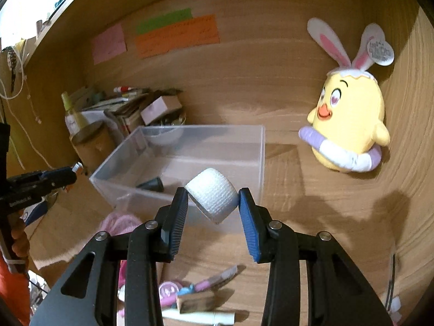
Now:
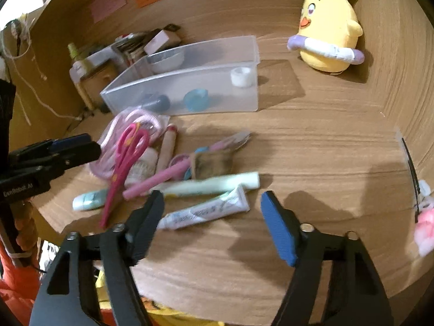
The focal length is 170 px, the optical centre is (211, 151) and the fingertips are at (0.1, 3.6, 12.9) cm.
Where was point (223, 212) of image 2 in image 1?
out of view
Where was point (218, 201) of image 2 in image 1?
out of view
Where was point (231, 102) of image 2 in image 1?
[225, 222]
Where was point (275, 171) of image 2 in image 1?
[253, 308]
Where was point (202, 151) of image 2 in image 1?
[188, 293]
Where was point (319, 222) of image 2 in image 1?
out of view
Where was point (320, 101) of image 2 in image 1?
[321, 217]
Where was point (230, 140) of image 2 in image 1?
[217, 277]
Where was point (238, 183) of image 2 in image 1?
[216, 322]
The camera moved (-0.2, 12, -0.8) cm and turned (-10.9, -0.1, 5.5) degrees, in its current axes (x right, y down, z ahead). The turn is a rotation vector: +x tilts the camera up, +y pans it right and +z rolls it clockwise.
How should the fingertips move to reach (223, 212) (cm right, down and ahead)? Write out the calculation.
In image 1: out of view, so can't triangulate
Depth ≈ 13.2 cm
Right of the camera ≈ 1.0 cm
Down from the camera ≈ 4.9 cm
From the fingertips = (right, down, depth) - fingertips = (1.0, 4.9, 13.2) - (0.1, 3.6, 12.9) = (0.9, 1.3, 0.3) cm
Between the fingers? maybe
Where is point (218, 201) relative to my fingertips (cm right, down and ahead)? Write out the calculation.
In image 1: out of view, so can't triangulate
Depth ≈ 13.4 cm
Right of the camera = (x - centre x) × depth / focal length = (218 - 211) × 13.4 / 170 = 0.6 cm
Down from the camera = (y - centre y) × depth / focal length = (201 - 151) × 13.4 / 170 = 3.9 cm
From the fingertips = (right, down, depth) - fingertips = (0.6, 3.9, 13.4) - (0.1, 3.6, 12.9) = (0.5, 0.3, 0.5) cm
Between the fingers? yes
